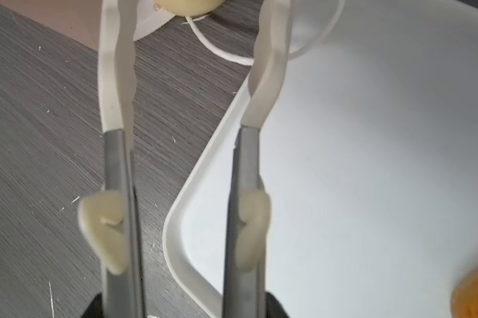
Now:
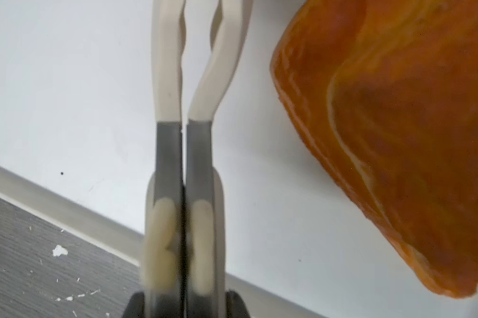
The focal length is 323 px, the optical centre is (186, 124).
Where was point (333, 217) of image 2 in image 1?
out of view
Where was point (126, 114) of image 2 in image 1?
[366, 310]
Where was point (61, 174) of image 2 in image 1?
out of view
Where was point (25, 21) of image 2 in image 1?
[285, 186]
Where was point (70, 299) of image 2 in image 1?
out of view
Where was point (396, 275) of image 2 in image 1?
out of view
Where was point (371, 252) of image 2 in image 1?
out of view
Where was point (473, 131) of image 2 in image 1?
out of view
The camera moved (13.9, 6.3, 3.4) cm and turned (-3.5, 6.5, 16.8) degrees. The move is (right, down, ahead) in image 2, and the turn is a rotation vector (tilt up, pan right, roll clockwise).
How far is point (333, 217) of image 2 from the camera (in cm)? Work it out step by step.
In image 1: out of view, so can't triangulate
Depth by eye ~ 14.7 cm
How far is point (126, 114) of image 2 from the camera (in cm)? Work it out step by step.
In image 1: (366, 310)
Lens distortion: small, but non-square pixels can throw off triangulation
Depth by eye ~ 17.1 cm
